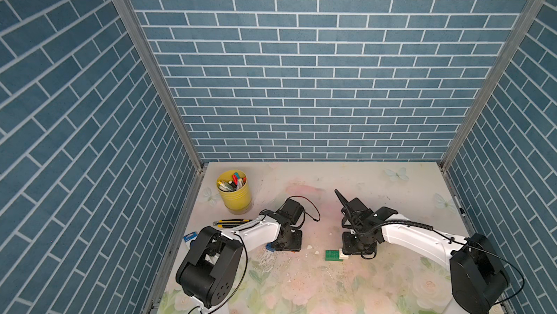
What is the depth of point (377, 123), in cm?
109.2
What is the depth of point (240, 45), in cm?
85.5
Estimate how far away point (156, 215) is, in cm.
94.0
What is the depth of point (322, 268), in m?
0.913
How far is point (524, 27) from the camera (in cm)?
80.0
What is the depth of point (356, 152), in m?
1.228
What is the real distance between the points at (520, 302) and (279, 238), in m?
0.810
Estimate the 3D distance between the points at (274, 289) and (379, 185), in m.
0.637
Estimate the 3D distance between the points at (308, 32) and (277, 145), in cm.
49.3
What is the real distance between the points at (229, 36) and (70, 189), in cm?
61.9
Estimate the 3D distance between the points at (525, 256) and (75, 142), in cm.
128.6
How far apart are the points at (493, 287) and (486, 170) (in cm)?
66.2
